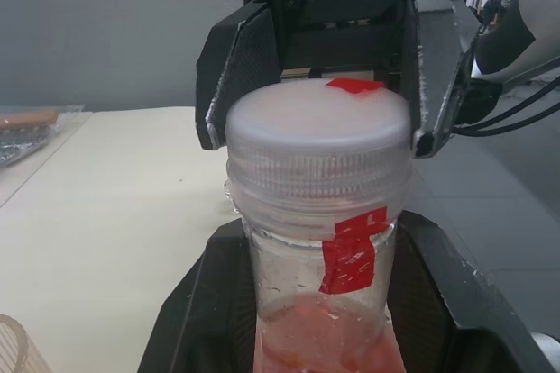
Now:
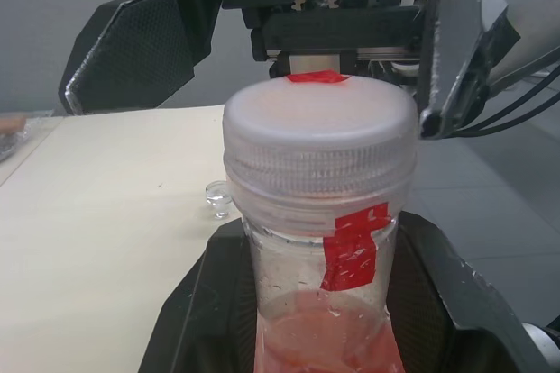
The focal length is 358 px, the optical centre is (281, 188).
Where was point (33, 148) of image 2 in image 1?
[64, 140]
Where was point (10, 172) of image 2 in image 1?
[42, 162]
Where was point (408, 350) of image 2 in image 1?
on the gripper
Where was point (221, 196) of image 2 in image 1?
hidden
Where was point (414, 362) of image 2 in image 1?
on the gripper
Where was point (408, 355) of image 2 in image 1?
on the gripper
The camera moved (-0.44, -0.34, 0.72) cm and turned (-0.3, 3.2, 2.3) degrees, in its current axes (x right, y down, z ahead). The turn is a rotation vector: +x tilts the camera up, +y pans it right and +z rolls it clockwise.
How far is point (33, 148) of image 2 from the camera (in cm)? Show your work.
In image 1: (64, 140)
Lens distortion: small
With the camera's turn undone = (64, 140) rotated by (0.3, -3.2, -2.3) degrees = (34, 146)
Shift in y = 146 - 148 = -2 px, too small to triangulate
Depth by eye ~ 49.4 cm
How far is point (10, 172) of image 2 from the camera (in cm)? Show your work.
In image 1: (42, 162)
Lens distortion: small
With the camera's turn undone = (42, 162) rotated by (0.3, -3.2, -2.3) degrees = (11, 169)
Shift in y = 169 - 172 = -3 px, too small to triangulate
Depth by eye ~ 44.0 cm
